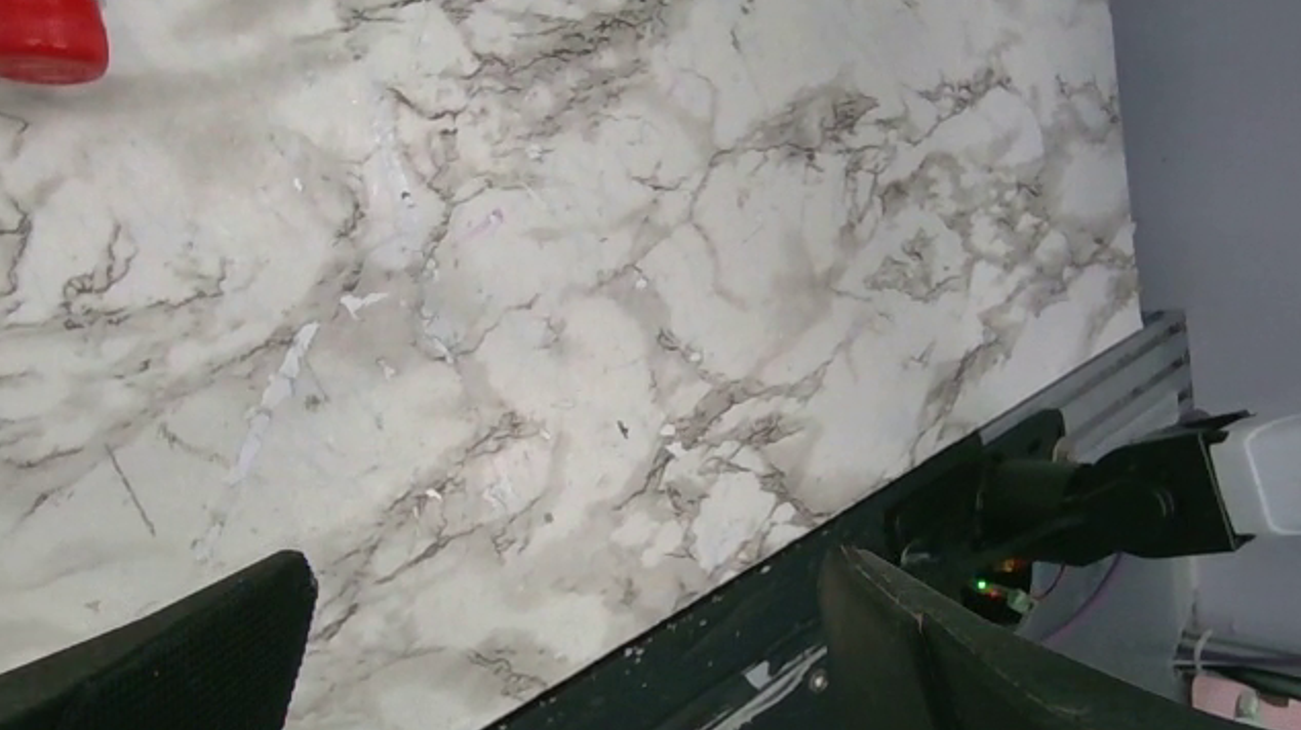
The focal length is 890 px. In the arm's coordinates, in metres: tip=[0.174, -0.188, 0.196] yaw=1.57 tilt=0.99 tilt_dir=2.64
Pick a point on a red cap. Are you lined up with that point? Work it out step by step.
Red cap: at (27, 15)
Going straight down, the gripper lands at: (249, 485)
Error right in the picture: about -0.063 m
Error up in the picture: about 0.124 m
Picture right, in the arm's axes = (cos(yaw), sin(yaw)) = (cos(1.57), sin(1.57)) = (0.001, 1.000)
Picture up, in the arm's axes = (-sin(yaw), cos(yaw)) = (-1.000, 0.001)
Move = error right * picture right + error up * picture up = -0.063 * (0.001, 1.000) + 0.124 * (-1.000, 0.001) = (-0.124, -0.063) m
New position = tip + move = (0.174, -0.188) + (-0.124, -0.063) = (0.050, -0.251) m
Distance to move = sqrt((-0.124)^2 + (-0.063)^2) = 0.139 m
Lined up (within 0.02 m)? 0.139 >= 0.02, so no
